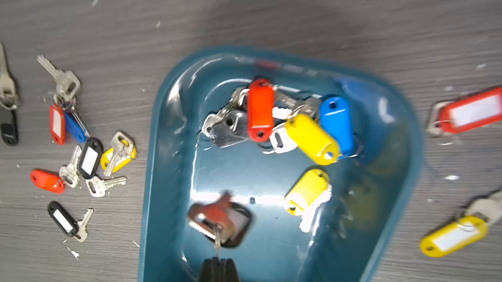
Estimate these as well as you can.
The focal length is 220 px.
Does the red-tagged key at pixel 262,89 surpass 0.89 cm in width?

Yes

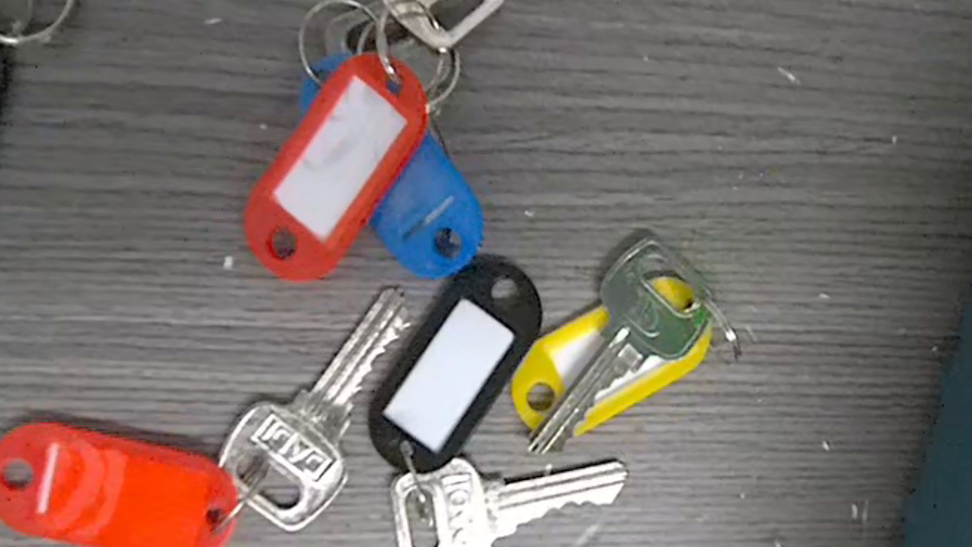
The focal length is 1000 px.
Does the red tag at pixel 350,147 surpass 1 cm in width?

Yes

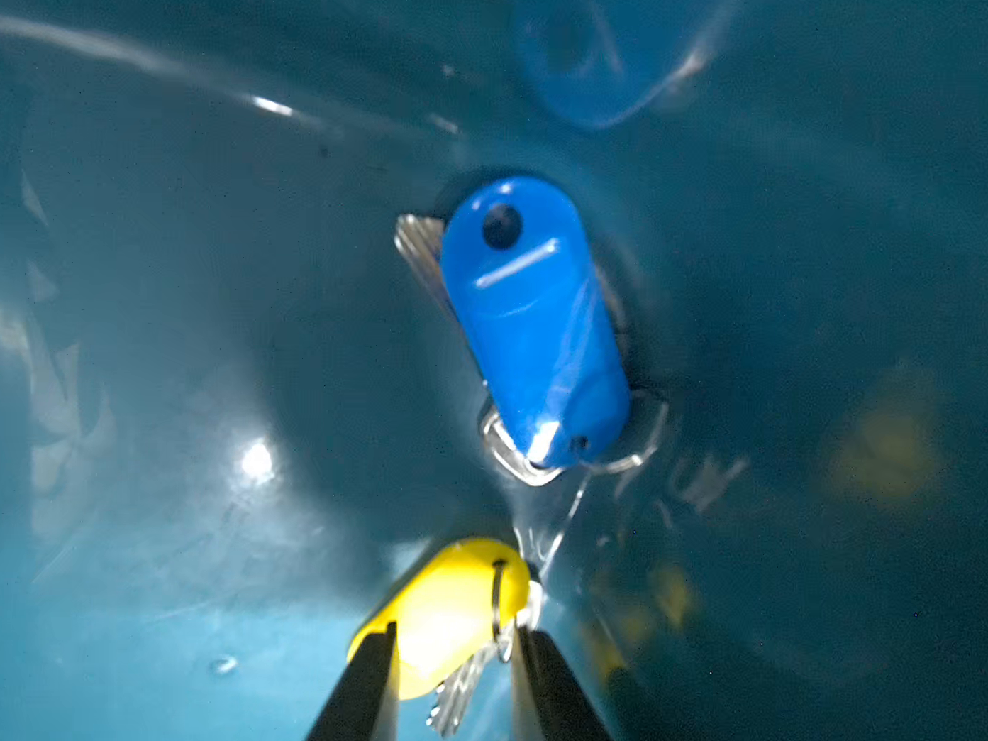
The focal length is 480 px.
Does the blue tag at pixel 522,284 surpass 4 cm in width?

No

